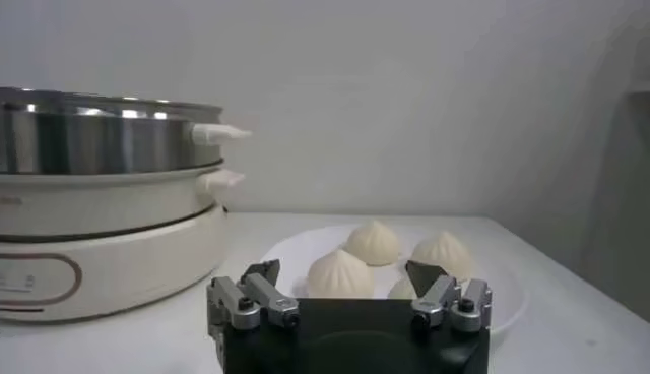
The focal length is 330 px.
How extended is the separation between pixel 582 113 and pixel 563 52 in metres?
0.133

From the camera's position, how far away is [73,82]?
2.201 ft

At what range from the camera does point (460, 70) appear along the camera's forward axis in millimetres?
657

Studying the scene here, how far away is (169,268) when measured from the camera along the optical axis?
0.356 metres

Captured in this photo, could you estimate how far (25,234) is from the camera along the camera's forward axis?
28.9 cm

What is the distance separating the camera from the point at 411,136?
68.9cm

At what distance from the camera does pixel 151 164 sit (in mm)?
326

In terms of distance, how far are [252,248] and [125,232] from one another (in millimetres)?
216

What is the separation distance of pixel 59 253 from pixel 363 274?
28.2cm

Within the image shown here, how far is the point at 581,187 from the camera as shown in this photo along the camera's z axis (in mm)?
723

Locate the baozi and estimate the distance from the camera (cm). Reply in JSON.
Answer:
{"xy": [390, 259], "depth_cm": 45.9}

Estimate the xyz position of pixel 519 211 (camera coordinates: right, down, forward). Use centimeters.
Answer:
(42.4, 5.2, 73.5)

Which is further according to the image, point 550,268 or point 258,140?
point 258,140

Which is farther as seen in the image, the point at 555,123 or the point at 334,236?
the point at 555,123

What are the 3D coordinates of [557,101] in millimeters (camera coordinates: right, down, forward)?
(468, -179, 675)

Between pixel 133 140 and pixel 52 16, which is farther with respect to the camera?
pixel 52 16

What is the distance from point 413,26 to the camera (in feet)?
2.087

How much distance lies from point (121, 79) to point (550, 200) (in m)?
0.947
